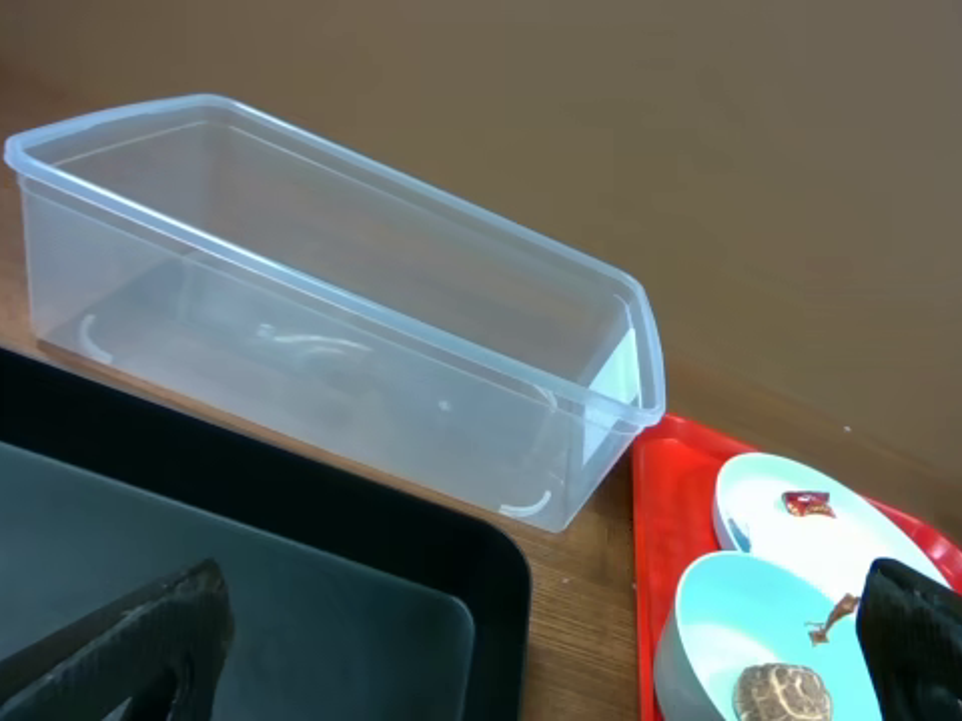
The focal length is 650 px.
From the tips of the fingers, how far forward along the approach axis is the red tray at (680, 449), in cm?
Answer: 33.9 centimetres.
Would the gripper have to move left or right to meet the red tray at (680, 449)?
Answer: Right.
